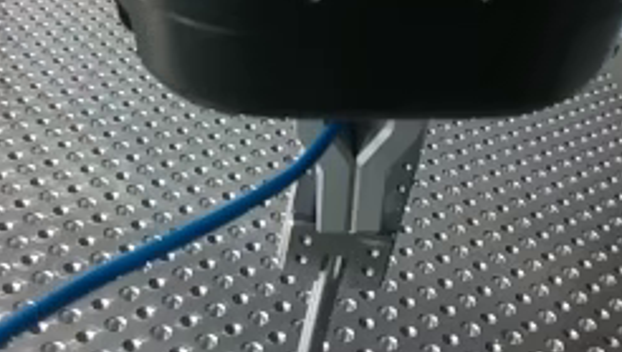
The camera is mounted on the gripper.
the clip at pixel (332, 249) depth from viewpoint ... 21 cm
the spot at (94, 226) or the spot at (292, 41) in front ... the spot at (292, 41)
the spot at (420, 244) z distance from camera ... 42 cm
